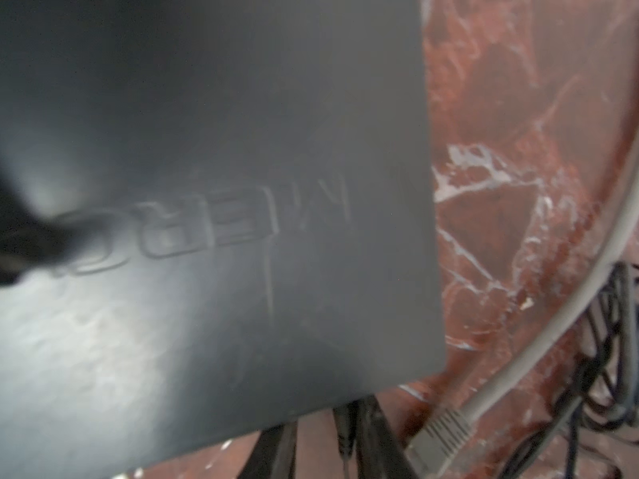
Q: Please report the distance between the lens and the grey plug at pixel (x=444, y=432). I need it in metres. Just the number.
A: 0.103
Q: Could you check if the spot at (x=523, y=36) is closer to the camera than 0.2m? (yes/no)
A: yes
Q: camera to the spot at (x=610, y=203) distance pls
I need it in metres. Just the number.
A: 0.117
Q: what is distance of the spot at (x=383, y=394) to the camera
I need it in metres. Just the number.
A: 0.107
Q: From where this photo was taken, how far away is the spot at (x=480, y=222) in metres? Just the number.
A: 0.105
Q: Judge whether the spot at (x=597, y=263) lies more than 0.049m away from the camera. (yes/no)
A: yes
